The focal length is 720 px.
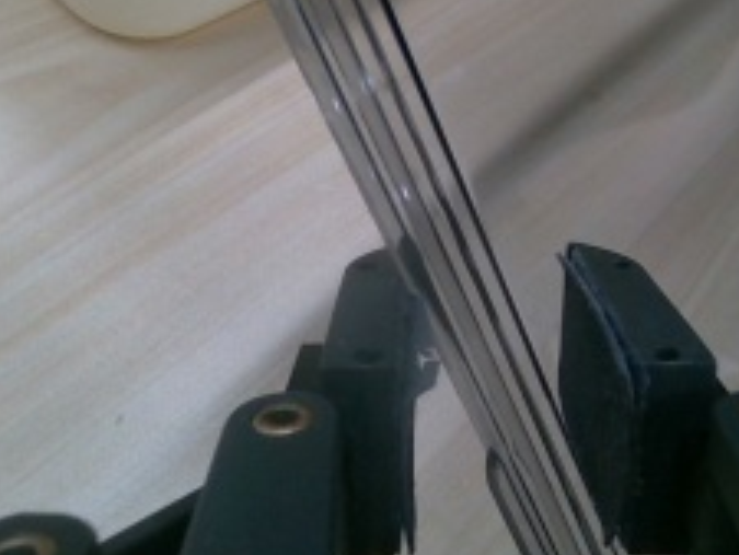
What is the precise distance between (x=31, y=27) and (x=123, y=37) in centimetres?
2.6

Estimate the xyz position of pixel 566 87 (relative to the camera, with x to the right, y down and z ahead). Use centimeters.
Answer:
(6.6, -6.3, 23.1)

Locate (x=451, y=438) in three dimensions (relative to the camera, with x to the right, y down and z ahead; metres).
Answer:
(0.020, 0.038, 0.168)

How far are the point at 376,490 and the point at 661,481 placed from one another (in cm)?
3.0

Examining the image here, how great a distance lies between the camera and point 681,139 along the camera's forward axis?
0.227 metres

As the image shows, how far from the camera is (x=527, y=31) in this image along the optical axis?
9.55 inches

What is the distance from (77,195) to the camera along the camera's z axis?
0.189 metres

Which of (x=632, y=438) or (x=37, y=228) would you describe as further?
(x=37, y=228)

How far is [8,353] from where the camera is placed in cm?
16.5

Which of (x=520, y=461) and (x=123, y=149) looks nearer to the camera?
(x=520, y=461)

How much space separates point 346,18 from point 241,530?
52 mm

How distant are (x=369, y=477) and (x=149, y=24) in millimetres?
175

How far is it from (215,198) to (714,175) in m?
0.155

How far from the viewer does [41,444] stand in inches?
6.15

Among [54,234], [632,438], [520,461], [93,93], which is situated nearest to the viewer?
[632,438]

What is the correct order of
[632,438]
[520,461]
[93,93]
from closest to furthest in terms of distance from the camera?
[632,438] → [520,461] → [93,93]

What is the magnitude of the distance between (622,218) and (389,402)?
152 mm

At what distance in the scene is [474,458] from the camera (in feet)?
0.546

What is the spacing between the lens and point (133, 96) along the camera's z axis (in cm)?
20.8

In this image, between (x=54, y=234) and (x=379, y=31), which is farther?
(x=54, y=234)

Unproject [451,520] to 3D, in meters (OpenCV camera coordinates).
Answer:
(0.018, 0.054, 0.158)

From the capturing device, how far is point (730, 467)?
0.062 meters

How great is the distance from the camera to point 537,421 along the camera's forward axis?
9.2 centimetres
